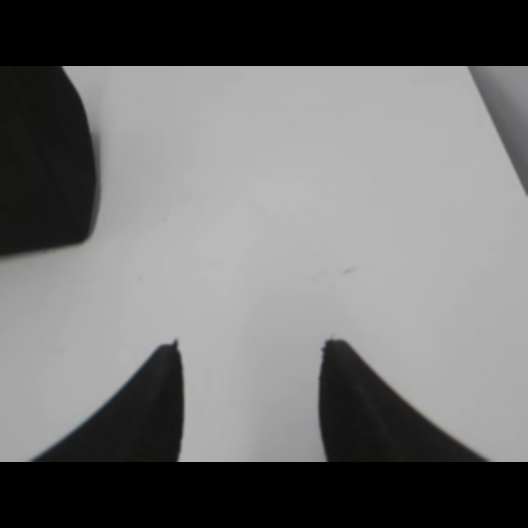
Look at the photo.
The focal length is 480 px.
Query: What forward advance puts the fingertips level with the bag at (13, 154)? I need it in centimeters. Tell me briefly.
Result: 24.7cm more.
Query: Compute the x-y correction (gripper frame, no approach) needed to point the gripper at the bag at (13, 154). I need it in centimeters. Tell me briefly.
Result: 16.2cm to the left and 1.6cm up in the gripper frame.
